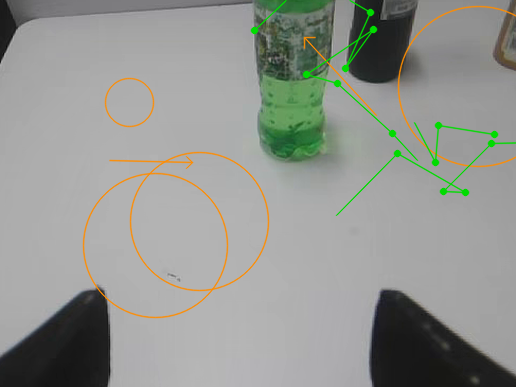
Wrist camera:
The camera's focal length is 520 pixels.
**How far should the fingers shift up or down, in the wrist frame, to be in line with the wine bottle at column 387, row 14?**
5.6 cm up

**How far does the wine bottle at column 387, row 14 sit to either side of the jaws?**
14.3 cm to the right

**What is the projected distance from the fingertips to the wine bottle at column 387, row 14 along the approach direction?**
41.5 cm

